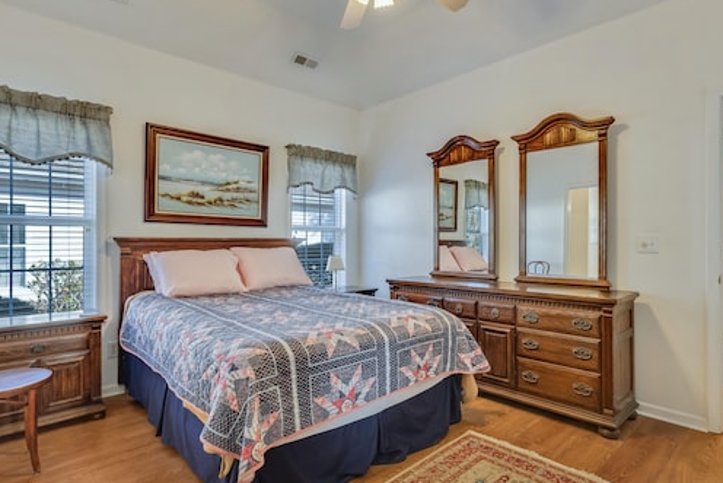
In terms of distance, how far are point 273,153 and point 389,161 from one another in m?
1.27

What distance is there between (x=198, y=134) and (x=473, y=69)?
2.54 m

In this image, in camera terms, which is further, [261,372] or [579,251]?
[579,251]

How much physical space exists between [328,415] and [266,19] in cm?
311

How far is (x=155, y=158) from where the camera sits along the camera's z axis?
11.4ft

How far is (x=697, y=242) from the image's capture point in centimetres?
265

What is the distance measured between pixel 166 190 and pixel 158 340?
157 cm

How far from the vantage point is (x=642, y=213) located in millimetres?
2890

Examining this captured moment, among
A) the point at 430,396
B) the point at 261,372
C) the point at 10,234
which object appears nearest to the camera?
the point at 261,372

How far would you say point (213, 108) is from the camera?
153 inches

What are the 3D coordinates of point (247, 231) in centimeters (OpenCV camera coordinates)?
(-111, -10, 411)

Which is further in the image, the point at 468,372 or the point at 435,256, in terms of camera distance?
the point at 435,256

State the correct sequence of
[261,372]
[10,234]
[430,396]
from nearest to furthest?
1. [261,372]
2. [430,396]
3. [10,234]

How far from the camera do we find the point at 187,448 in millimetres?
2135

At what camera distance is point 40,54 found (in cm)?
300

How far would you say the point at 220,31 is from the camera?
347cm

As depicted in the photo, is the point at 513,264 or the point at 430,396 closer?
the point at 430,396

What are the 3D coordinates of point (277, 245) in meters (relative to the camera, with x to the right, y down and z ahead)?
(-0.84, 0.05, 4.22)

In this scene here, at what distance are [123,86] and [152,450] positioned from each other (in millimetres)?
2686

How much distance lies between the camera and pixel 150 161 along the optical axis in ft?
11.4

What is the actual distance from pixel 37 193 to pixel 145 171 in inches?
28.8

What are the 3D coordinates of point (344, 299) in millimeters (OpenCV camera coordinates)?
(-118, 421, 3023)

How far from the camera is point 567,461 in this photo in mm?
2258
